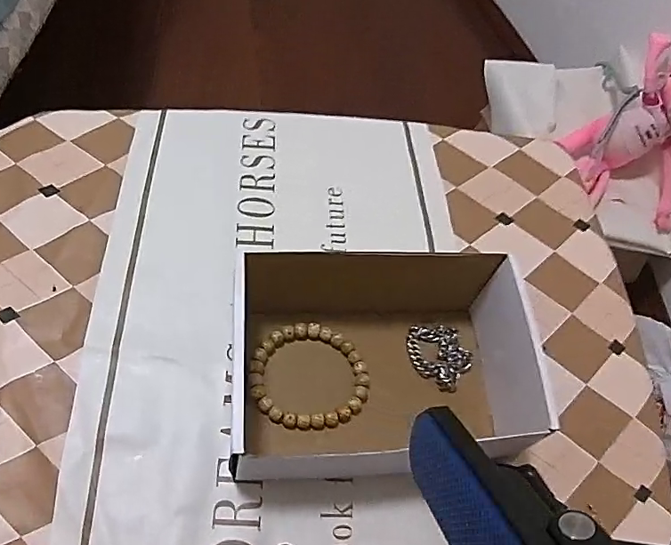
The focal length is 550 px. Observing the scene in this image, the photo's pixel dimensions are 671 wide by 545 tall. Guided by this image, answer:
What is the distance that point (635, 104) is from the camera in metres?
0.84

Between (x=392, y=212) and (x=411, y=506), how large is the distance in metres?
0.23

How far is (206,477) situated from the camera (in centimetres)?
30.5

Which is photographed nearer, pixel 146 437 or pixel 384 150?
pixel 146 437

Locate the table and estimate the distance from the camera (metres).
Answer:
[16, 292], 0.343 metres

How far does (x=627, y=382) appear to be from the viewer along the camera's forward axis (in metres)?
0.39

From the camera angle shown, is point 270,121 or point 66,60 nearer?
point 270,121

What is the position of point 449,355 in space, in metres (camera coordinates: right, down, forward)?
(0.082, 0.057, 0.376)

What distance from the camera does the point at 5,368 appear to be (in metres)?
0.31

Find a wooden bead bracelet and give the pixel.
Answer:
(311,376)

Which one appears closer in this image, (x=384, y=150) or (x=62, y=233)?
(x=62, y=233)

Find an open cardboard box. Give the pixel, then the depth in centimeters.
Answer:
[514, 336], 33.7 centimeters

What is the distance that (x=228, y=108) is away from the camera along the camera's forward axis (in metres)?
1.15

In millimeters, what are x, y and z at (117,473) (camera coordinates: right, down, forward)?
(-125, 124, 294)

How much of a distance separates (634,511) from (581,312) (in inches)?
6.53

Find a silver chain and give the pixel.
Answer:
(440,356)

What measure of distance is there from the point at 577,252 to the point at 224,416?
330 mm

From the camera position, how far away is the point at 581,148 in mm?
911

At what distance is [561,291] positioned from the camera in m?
0.43

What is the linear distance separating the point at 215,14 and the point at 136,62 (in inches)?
11.89

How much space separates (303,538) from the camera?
296 millimetres
